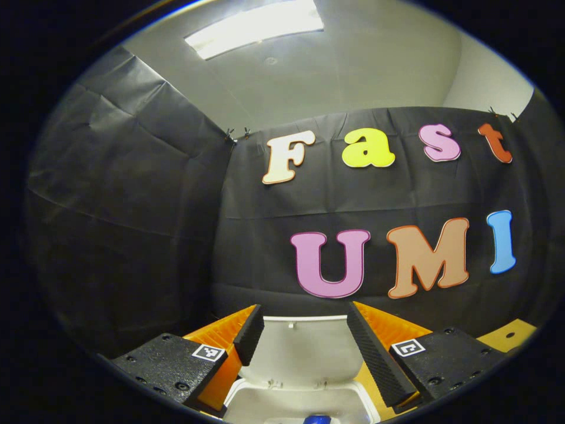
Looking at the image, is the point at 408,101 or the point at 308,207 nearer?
the point at 308,207

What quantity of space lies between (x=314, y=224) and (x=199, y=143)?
2.257 feet

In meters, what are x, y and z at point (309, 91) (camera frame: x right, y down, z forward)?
(0.240, -1.434, 1.563)

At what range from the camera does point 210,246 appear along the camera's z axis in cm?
85.8

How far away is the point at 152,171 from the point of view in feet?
1.78

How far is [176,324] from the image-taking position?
53.7cm

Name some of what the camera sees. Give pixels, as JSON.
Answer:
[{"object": "white bin", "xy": [302, 406]}]

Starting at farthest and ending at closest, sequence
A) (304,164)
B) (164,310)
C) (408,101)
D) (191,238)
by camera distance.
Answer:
1. (408,101)
2. (304,164)
3. (191,238)
4. (164,310)

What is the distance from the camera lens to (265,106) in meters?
1.81

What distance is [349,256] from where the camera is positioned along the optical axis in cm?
66.0

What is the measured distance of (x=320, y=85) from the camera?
57.65 inches

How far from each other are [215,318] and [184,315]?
0.728ft

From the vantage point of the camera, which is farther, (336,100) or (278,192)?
(336,100)

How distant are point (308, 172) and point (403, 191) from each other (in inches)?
17.07

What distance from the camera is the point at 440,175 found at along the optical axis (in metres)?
0.55

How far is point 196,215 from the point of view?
78.4 centimetres

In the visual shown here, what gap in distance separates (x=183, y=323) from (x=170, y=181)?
26.20 inches

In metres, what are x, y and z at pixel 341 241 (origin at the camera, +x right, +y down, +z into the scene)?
(0.228, 0.132, 0.687)
